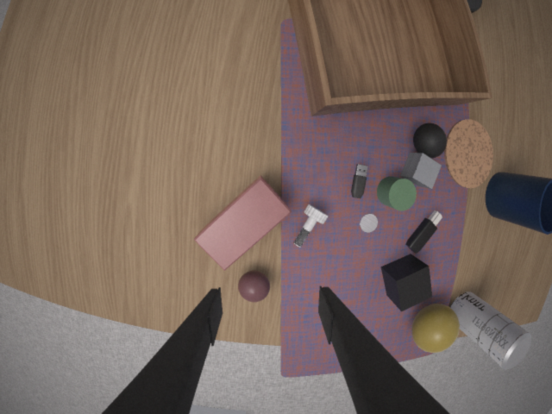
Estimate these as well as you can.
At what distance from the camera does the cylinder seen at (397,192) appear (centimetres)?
27.1cm
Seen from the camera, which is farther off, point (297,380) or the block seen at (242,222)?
point (297,380)
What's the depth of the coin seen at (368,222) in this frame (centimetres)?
30.6cm
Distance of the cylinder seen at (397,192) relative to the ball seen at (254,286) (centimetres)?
17.6cm
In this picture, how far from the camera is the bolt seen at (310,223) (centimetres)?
28.6cm
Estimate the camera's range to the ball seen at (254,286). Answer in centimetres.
28.0cm
